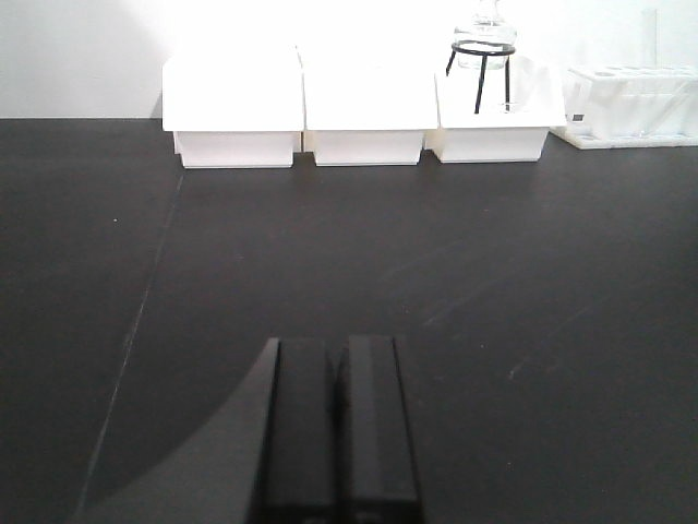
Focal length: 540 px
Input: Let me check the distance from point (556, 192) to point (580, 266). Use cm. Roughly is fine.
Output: 16
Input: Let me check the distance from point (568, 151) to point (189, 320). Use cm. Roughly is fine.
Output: 56
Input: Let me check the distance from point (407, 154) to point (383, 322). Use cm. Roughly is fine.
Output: 32
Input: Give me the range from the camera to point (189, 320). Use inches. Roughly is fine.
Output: 15
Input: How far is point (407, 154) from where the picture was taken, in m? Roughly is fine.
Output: 0.65
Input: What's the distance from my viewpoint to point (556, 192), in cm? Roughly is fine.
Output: 60
